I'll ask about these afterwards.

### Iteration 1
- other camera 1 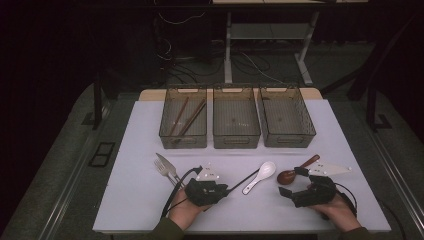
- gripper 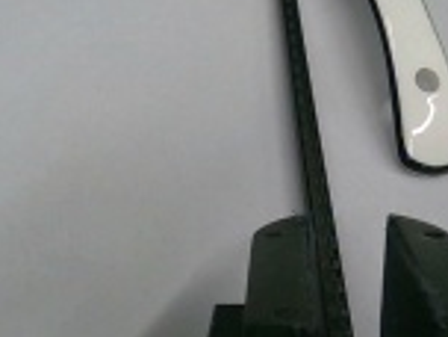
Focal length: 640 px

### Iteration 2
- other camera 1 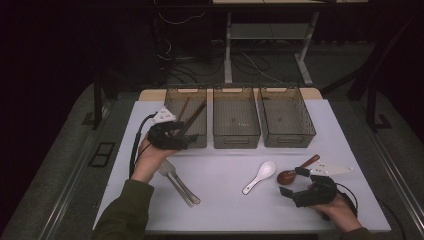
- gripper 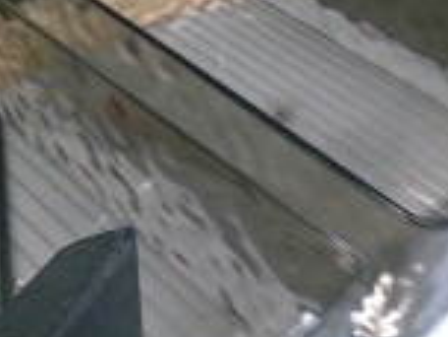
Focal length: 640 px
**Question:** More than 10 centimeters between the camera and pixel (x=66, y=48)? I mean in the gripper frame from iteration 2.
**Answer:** yes

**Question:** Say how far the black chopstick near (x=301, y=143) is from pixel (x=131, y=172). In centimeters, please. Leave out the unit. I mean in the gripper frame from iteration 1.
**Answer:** 3.8

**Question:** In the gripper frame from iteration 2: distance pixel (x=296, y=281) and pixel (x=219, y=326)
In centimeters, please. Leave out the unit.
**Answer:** 5.6

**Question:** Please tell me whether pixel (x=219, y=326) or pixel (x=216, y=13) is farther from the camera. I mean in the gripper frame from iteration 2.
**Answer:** pixel (x=216, y=13)

